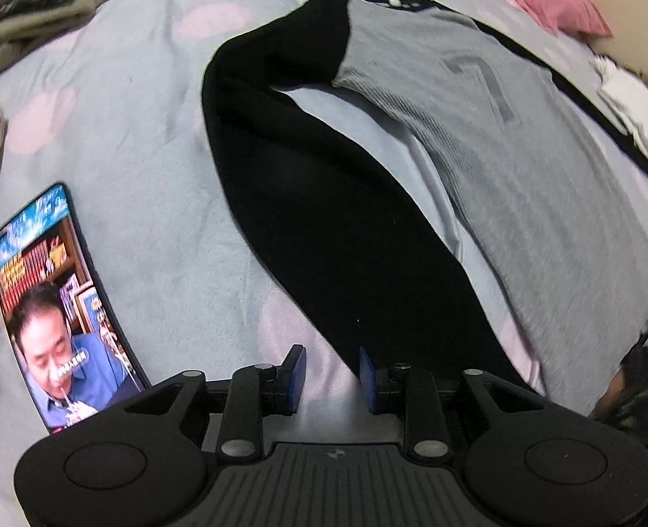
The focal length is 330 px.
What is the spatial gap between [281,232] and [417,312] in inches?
3.44

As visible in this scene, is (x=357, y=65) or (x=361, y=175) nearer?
(x=361, y=175)

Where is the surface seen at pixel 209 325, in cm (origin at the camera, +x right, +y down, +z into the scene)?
(-5.7, 3.1, 15.4)

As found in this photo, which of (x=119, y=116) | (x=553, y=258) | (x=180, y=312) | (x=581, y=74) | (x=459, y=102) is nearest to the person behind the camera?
(x=180, y=312)

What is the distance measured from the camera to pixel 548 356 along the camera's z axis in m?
0.190

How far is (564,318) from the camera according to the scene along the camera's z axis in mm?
204

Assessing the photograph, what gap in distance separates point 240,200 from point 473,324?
0.515 feet

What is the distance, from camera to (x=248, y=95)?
7.40 inches

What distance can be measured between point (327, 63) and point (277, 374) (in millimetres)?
223

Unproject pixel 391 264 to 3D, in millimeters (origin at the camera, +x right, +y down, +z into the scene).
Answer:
(38, 0, 183)

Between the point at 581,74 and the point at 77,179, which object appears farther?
the point at 581,74

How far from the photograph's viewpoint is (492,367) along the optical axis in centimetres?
17.7

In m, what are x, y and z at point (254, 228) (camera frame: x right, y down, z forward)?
(-0.038, -0.019, 0.174)

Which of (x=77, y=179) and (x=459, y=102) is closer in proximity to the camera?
(x=77, y=179)

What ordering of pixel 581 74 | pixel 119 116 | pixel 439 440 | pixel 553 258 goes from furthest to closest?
pixel 581 74 → pixel 553 258 → pixel 119 116 → pixel 439 440

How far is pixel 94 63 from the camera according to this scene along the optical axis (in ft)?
0.631

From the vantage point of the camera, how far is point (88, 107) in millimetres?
178

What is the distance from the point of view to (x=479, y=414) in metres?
0.066

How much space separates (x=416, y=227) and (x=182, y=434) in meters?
0.170

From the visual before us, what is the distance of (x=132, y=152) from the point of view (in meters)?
0.175

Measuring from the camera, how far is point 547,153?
0.277 meters

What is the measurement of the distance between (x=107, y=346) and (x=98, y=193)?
9.4 cm

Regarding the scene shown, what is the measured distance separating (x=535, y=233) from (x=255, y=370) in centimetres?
23.6
